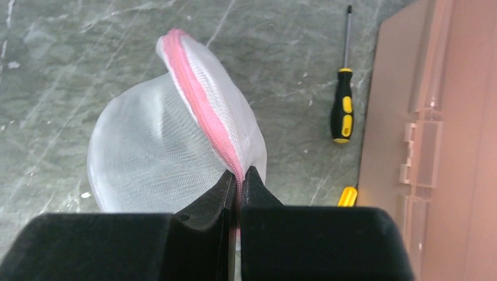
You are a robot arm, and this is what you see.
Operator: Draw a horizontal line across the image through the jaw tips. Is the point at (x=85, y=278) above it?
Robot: no
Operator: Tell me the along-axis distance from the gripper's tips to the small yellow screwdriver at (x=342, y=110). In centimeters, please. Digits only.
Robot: 16.8
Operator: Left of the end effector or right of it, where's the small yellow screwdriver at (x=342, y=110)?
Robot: right
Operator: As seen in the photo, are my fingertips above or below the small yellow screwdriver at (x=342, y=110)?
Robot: below
